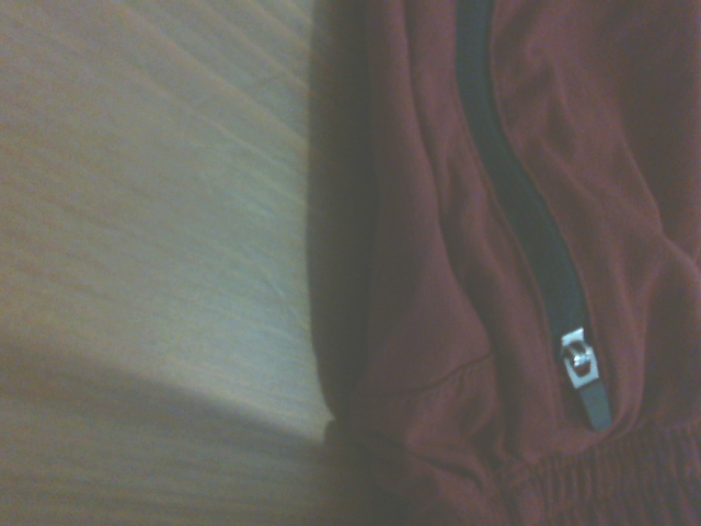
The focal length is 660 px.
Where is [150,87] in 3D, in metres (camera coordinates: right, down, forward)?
(-0.029, -0.027, 0.097)

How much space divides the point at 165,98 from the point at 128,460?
0.056 metres

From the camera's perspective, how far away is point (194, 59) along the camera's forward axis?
101 millimetres

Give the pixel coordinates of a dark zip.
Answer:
(525, 209)

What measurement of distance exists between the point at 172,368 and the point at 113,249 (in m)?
0.022

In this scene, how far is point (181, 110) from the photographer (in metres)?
0.100

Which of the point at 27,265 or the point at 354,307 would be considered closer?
the point at 27,265

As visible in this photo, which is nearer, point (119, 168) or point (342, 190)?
point (119, 168)

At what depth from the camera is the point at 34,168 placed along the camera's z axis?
8.8 cm

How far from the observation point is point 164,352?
10.5 cm

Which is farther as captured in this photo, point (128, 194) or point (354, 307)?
point (354, 307)

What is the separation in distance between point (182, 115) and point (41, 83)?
2.0 cm

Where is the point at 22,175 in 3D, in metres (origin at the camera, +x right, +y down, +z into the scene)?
(-0.042, -0.012, 0.087)

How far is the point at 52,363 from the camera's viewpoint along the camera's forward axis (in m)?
0.093

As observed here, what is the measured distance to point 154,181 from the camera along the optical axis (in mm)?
99

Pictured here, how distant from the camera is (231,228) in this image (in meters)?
0.110

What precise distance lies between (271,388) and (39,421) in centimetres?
4.0

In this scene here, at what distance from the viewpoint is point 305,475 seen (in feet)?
0.430
